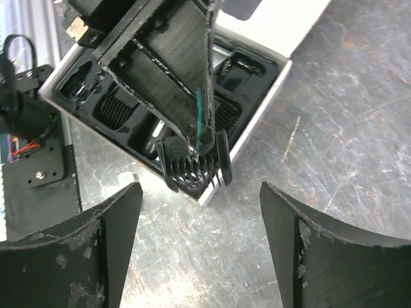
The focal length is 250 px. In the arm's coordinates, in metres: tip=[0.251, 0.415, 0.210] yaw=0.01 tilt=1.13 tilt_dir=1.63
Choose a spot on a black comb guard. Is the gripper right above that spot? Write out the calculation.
Black comb guard: at (193, 168)
Going straight down, the gripper lands at: (217, 207)
Gap right in the picture ≈ -0.007 m
Gap up in the picture ≈ 0.017 m
Picture right, in the arm's axes = (cos(yaw), sin(yaw)) = (cos(0.01), sin(0.01)) = (1.000, 0.010)
Picture up, in the arm's axes = (-sin(yaw), cos(yaw)) = (-0.010, 1.000)
Move = gap right × picture right + gap up × picture up = -0.007 × (1.000, 0.010) + 0.017 × (-0.010, 1.000) = (-0.007, 0.017) m
Target = tip + move = (0.251, 0.415) + (-0.007, 0.017) = (0.244, 0.432) m
Distance to move = √((-0.007)² + 0.017²) = 0.018 m
Lined up (within 0.02 m)? 0.018 < 0.02, so yes
